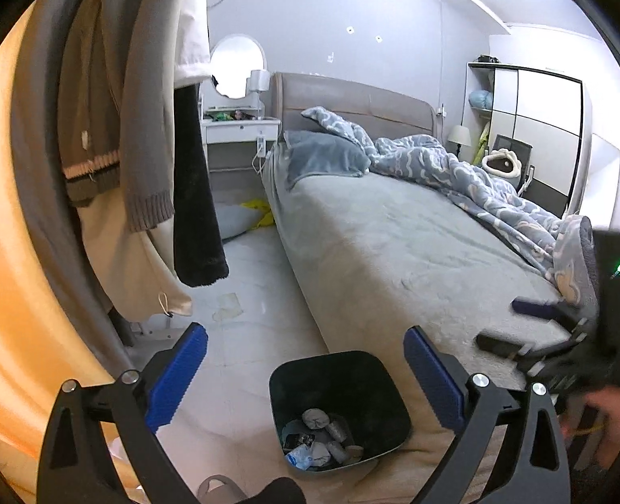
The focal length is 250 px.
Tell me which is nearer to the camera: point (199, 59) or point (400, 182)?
point (199, 59)

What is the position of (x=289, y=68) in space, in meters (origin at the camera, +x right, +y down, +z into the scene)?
(-0.152, -1.449, 1.554)

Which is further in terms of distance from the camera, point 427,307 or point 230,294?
point 230,294

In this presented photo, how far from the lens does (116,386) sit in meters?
0.054

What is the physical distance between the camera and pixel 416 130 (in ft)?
6.269

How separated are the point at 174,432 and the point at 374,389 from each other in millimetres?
540

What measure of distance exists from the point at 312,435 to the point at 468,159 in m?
3.109

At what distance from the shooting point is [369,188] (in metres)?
0.918

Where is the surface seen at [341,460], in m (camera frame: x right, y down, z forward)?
(0.079, 0.500, 0.434)

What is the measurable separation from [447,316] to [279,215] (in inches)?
39.35

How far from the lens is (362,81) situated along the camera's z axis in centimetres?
175.0

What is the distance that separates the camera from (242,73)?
1.471 metres

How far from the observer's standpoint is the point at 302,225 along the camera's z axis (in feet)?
3.014

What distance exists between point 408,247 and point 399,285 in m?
0.127

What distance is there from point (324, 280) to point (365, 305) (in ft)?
0.712

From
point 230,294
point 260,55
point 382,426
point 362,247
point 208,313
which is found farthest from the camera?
point 260,55

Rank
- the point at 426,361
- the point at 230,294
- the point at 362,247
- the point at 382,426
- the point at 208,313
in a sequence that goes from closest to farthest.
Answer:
the point at 426,361
the point at 382,426
the point at 362,247
the point at 208,313
the point at 230,294

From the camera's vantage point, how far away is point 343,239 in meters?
0.631

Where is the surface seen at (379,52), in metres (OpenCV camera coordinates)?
(0.645, -1.819, 1.640)

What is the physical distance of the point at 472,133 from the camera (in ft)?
7.395

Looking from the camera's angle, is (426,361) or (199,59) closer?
(426,361)

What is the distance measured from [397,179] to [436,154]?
257 mm

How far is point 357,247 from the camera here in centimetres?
57.2
